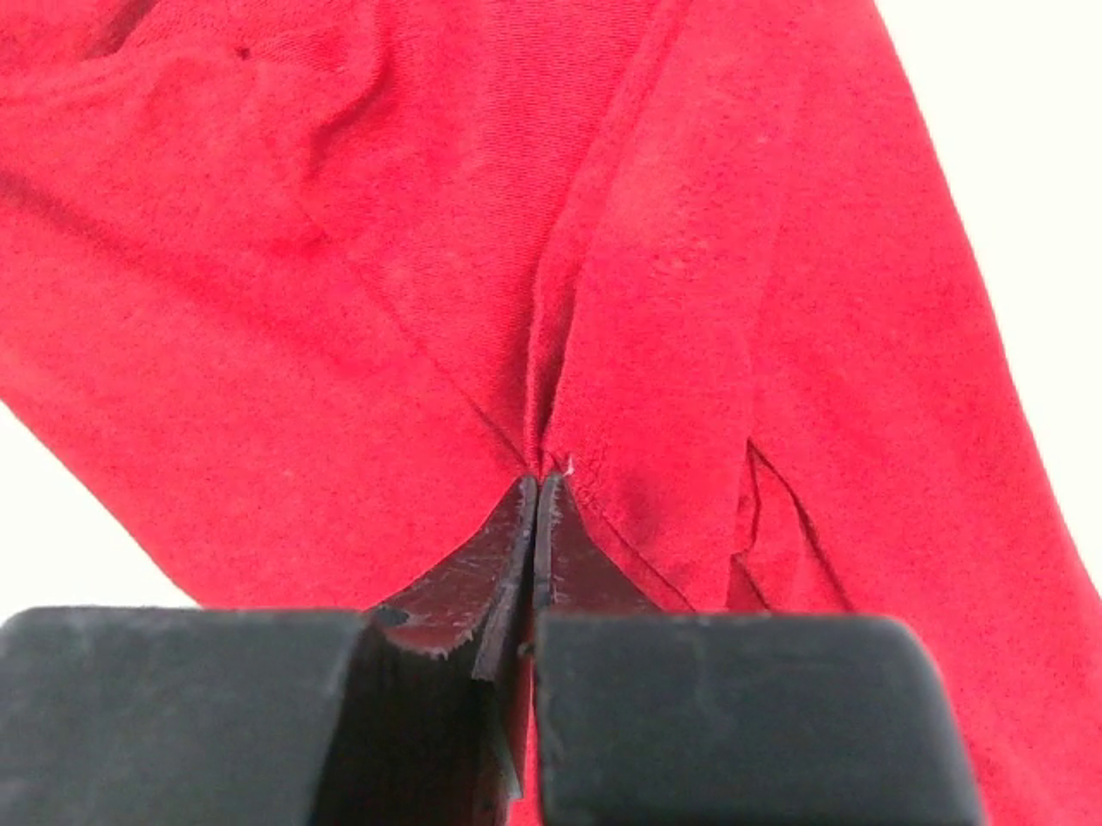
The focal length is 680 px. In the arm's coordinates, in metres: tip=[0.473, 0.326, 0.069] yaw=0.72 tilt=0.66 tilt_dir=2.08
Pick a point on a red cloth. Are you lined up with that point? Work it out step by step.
Red cloth: pixel (346, 258)
Going straight down, the gripper lands at: (526, 450)
Gap right in the picture ≈ -0.044 m
Gap up in the picture ≈ 0.050 m
Picture right, in the arm's axes = (cos(yaw), sin(yaw)) = (cos(0.72), sin(0.72)) = (0.752, 0.659)
Picture up, in the arm's axes = (-sin(yaw), cos(yaw)) = (-0.659, 0.752)
Move = gap right × picture right + gap up × picture up = -0.044 × (0.752, 0.659) + 0.050 × (-0.659, 0.752) = (-0.066, 0.009) m
Target = tip + move = (0.473, 0.326) + (-0.066, 0.009) = (0.407, 0.335) m
Length of the move = √((-0.066)² + 0.009²) = 0.067 m
Lined up (within 0.02 m)? 0.067 ≥ 0.02, so no
